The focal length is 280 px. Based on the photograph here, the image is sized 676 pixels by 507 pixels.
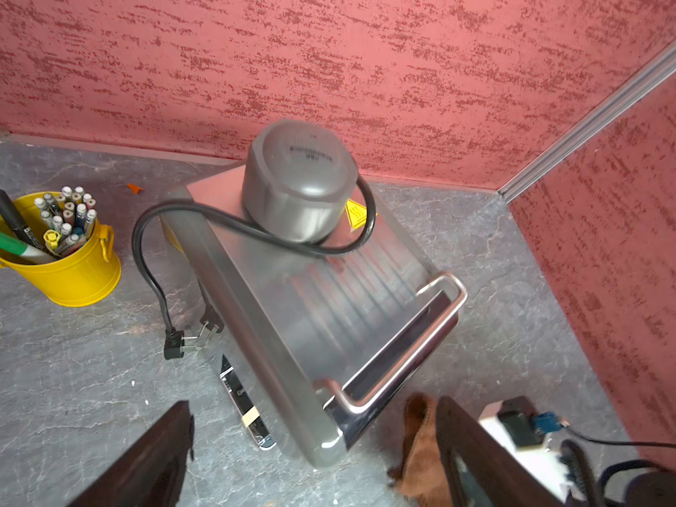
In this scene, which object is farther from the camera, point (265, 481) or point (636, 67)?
point (636, 67)

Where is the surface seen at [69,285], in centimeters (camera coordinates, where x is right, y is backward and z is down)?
(-32.2, -31.2, 3.6)

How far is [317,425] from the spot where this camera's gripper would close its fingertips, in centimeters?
7.4

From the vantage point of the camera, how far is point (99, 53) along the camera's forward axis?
37.8 centimetres

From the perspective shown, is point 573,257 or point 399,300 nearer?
point 399,300

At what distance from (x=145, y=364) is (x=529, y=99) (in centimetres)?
82.2

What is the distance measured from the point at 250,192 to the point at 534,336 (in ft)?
2.26

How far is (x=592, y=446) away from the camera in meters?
0.57

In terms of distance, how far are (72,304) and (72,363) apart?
7.2 centimetres

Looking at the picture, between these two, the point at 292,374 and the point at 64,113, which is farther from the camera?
the point at 64,113

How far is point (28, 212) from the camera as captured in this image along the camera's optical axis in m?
0.30

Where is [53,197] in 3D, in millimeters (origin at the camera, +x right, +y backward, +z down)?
(-260, -236, -47)

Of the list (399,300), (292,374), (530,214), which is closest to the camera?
(292,374)

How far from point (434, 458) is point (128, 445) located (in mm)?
354

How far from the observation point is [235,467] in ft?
1.13

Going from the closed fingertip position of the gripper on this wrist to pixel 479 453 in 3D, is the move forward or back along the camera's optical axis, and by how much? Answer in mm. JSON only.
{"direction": "back", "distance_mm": 21}

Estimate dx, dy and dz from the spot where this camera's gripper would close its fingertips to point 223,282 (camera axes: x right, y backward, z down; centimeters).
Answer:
(-6.5, -7.9, -3.3)

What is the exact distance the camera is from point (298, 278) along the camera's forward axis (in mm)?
191

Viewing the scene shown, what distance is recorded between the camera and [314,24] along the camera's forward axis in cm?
40.9

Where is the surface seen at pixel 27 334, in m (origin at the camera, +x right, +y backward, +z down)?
(-0.389, -0.322, 0.095)

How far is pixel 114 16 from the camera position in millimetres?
347

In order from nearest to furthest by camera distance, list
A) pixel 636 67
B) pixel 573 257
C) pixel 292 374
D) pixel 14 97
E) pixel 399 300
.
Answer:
pixel 292 374
pixel 399 300
pixel 14 97
pixel 636 67
pixel 573 257

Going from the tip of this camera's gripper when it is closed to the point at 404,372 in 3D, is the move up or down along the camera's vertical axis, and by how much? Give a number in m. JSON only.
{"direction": "down", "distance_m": 0.022}

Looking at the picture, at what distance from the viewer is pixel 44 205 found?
22.9cm

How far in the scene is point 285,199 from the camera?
0.551ft

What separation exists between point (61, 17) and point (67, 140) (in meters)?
0.21

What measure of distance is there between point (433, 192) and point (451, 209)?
5.8 centimetres
